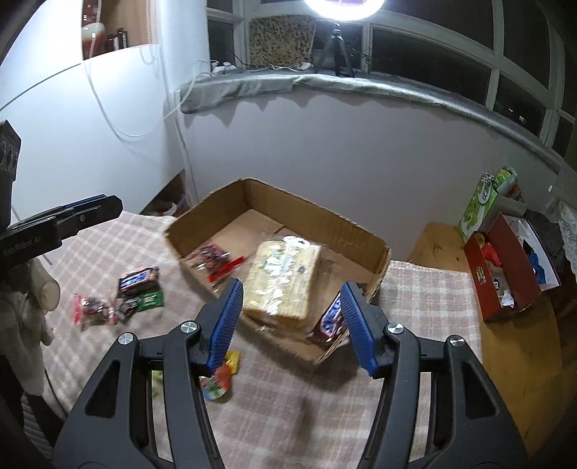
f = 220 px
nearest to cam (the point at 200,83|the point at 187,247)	The point at 187,247
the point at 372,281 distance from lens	273 mm
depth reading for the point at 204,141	710 mm
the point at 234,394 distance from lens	181 mm
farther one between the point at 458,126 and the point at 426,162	The point at 426,162
